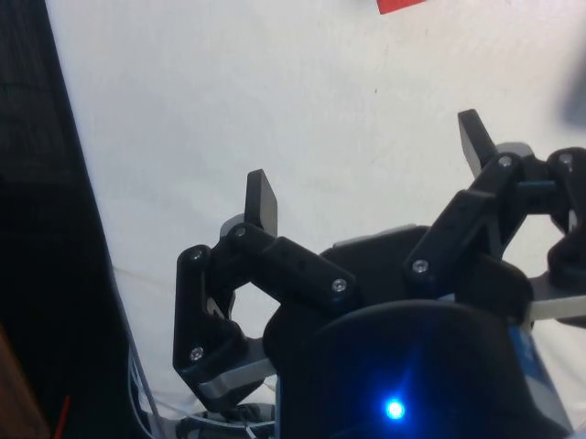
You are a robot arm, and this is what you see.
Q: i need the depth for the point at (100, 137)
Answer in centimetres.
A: From the viewpoint of this photo, the point at (100, 137) is 57.7 cm away.
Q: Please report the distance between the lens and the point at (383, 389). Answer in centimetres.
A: Along the camera's viewing axis, the point at (383, 389) is 10.7 cm out.
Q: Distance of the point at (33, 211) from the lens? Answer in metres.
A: The camera is separated from the point at (33, 211) by 1.587 m.
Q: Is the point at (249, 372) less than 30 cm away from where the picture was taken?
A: yes
